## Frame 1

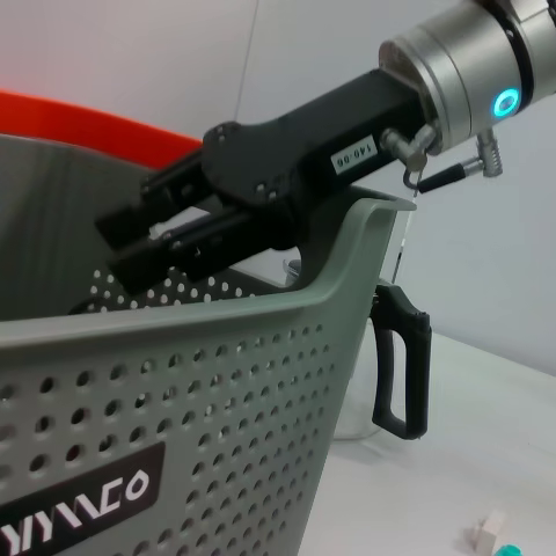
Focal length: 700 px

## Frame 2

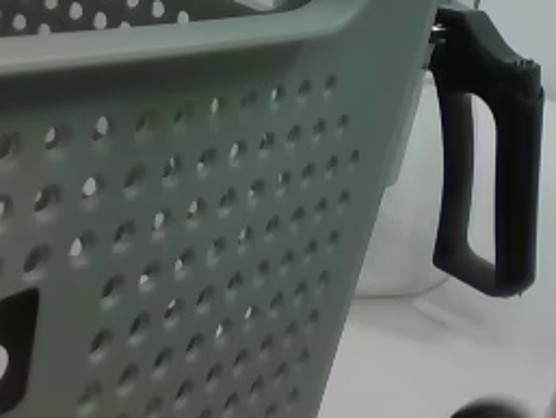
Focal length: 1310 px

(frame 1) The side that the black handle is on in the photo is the right.
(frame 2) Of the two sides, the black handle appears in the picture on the right.
